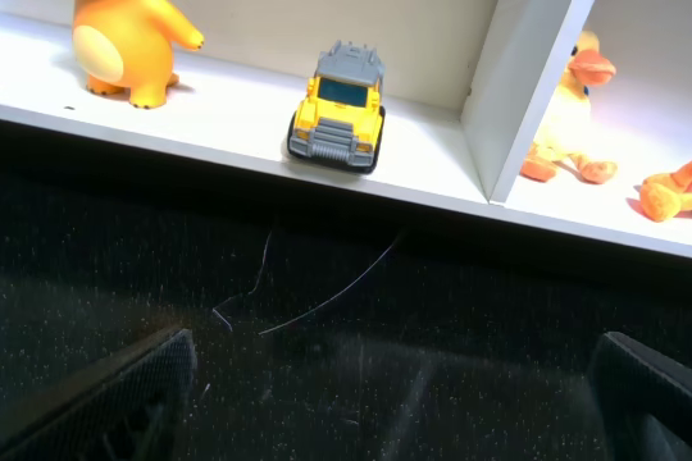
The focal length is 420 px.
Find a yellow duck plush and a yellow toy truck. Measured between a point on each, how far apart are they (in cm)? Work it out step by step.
Yellow duck plush: pixel (563, 133), depth ≈ 35.2 cm
Yellow toy truck: pixel (335, 129), depth ≈ 26.0 cm
Difference in the image plane ≈ 18.8 cm
Depth difference = 35.2 − 26.0 = 9.2 cm
Distance = √(difference in the image plane² + depth difference²) = √(18.8² + 9.2²) = 20.9 cm
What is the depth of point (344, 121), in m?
0.261
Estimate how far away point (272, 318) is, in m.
0.297
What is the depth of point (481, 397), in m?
0.278
